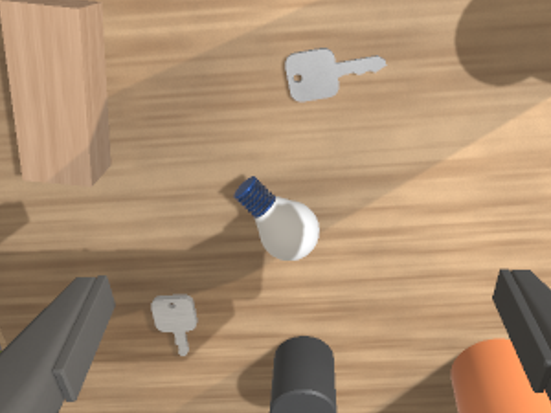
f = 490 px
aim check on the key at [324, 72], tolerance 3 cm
yes
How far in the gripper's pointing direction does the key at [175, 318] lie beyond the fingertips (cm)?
10.0 cm
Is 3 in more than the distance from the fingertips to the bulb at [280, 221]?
no
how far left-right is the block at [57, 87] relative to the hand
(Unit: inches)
left 3.8 in
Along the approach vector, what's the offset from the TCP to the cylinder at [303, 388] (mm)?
65 mm
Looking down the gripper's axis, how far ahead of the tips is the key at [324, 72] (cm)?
11.7 cm
